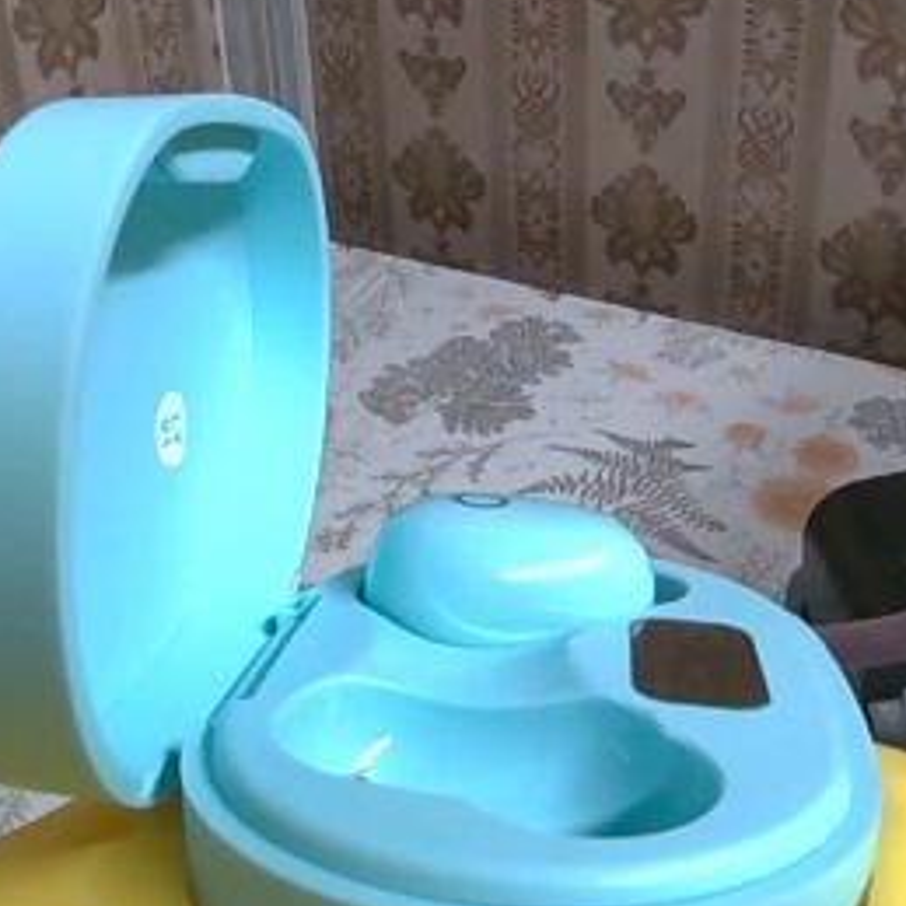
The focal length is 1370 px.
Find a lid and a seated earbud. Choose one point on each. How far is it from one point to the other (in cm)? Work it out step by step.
Lid: at (124, 421), depth ≈ 8.6 cm
Seated earbud: at (484, 564), depth ≈ 9.4 cm
Offset in the image plane ≈ 2.5 cm
Depth offset = 9.4 − 8.6 = 0.8 cm
Total distance = √(offset in the image plane² + depth offset²) = √(2.5² + 0.8²) = 2.6 cm
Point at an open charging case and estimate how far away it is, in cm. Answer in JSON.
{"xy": [526, 900], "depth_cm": 6.0}
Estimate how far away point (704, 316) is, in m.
0.820
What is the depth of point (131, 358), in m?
0.087
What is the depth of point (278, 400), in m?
0.109
